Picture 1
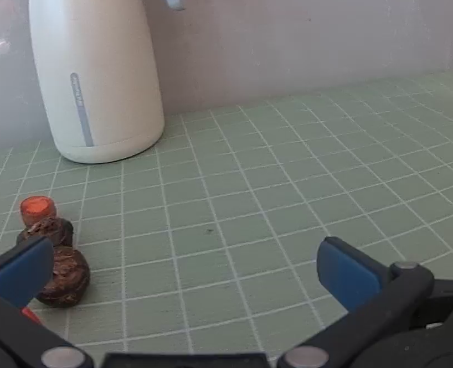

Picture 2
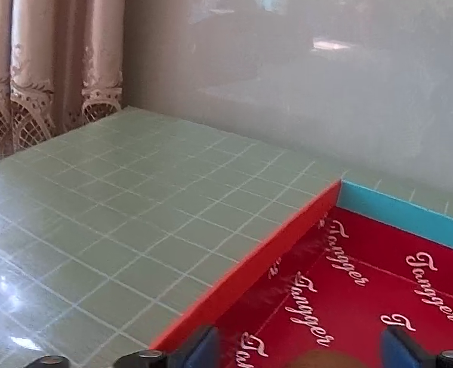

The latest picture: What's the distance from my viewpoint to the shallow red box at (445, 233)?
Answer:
26.8 cm
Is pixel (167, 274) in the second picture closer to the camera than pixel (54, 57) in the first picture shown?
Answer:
yes
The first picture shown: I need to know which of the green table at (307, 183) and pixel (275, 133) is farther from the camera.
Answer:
pixel (275, 133)
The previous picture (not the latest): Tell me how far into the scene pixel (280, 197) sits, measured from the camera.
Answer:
33.3 cm
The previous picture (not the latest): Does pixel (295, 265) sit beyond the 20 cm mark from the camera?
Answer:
yes
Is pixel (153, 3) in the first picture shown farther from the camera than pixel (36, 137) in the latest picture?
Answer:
no
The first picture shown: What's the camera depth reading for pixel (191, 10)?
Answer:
47.2 cm
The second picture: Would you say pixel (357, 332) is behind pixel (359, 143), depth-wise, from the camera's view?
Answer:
no
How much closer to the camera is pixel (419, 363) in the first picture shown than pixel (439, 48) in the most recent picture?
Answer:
36.7 cm
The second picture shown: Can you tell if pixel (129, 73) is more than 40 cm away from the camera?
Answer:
yes
